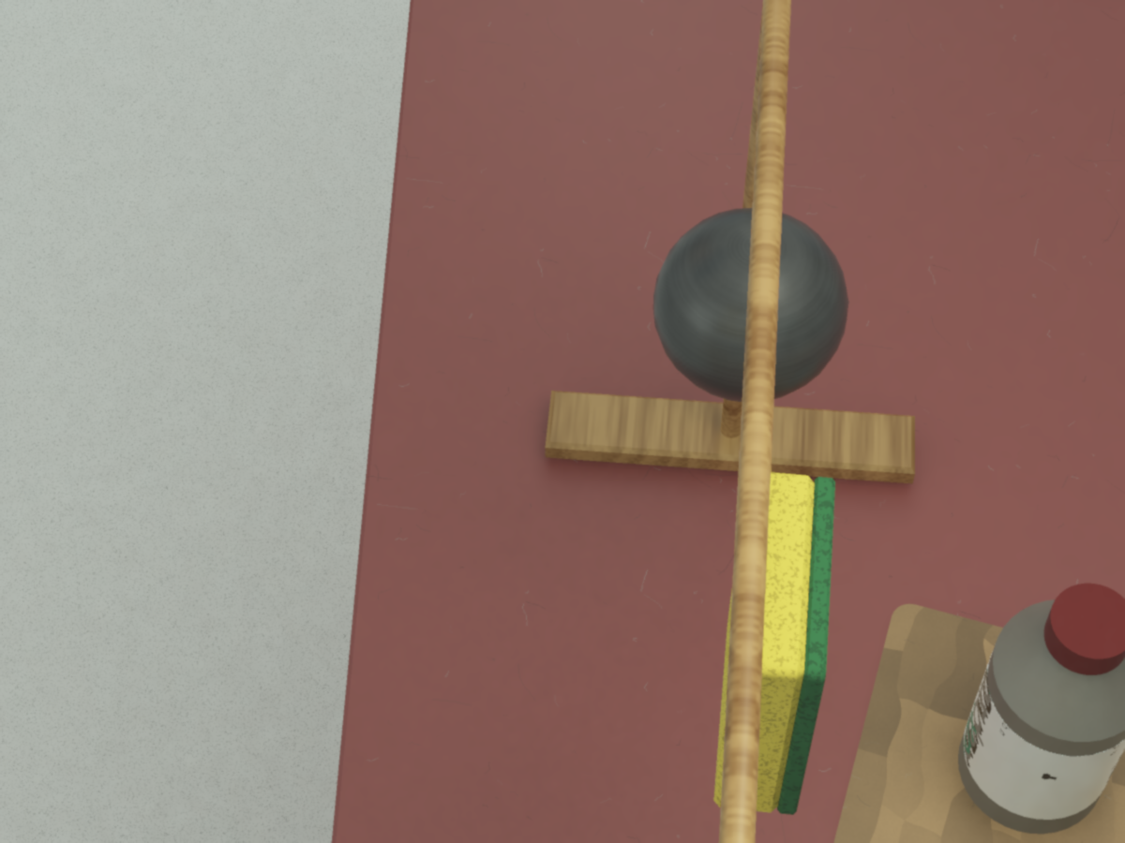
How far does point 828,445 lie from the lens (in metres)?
0.923

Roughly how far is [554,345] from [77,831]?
85.9 cm

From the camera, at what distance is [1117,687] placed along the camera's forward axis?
0.760 metres

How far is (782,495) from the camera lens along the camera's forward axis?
0.614 metres

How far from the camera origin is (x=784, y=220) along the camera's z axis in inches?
28.14

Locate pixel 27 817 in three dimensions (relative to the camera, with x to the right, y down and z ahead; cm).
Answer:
(-41.8, 30.9, 166.4)

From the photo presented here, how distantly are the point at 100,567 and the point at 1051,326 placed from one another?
1.029 m

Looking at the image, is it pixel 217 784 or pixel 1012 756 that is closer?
pixel 1012 756

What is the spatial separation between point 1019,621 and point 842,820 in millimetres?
117

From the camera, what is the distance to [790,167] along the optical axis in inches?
40.34

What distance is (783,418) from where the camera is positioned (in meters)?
0.931

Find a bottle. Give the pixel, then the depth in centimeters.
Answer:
(1049,713), 76.4 centimeters

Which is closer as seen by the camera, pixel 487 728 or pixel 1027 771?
pixel 1027 771

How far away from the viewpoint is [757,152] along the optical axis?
0.667 metres

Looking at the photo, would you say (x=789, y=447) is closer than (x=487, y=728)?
No

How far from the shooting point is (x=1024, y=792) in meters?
0.810

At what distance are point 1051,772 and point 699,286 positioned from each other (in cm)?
23.7

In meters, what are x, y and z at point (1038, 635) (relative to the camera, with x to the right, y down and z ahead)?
(0.171, 0.077, 0.766)
